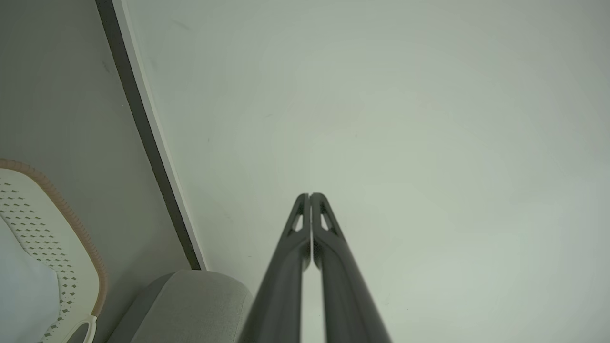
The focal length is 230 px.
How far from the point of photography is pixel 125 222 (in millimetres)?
620

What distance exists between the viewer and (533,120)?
59.7cm

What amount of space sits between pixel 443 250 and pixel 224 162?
2.732ft

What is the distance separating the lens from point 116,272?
593 mm

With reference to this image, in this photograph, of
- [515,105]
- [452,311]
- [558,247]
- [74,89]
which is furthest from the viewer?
[452,311]

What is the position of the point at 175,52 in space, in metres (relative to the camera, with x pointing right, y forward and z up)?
(-0.316, 0.553, 0.313)

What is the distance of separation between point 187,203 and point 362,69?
0.683m

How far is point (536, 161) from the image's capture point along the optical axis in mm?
655

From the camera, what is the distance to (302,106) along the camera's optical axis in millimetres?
610

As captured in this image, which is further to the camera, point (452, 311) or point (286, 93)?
point (452, 311)

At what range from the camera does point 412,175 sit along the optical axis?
2.299ft

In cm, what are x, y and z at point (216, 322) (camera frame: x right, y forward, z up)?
(-21.6, 55.5, -34.4)

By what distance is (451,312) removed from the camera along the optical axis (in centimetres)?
105.2

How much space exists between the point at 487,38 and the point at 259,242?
2.903 feet

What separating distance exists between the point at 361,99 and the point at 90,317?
27.68 inches

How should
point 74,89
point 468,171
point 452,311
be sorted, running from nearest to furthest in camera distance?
1. point 74,89
2. point 468,171
3. point 452,311

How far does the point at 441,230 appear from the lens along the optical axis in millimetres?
806

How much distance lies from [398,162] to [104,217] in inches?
31.11

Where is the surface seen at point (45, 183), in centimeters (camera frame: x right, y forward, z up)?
(-35.2, 29.7, -0.3)

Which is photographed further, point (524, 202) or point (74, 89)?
point (524, 202)

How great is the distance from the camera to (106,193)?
0.558 metres

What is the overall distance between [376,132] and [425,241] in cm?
47.1

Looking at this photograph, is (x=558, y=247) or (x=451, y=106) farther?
(x=558, y=247)
